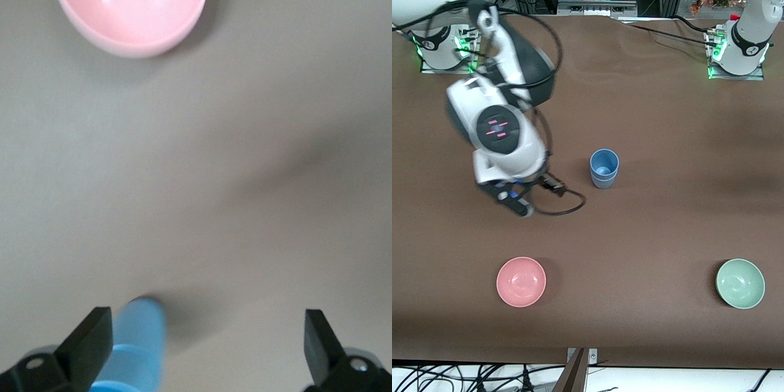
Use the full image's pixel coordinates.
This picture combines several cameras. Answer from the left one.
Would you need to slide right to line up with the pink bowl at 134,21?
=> No.
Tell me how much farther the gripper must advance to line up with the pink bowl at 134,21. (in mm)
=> Estimated 191 mm.
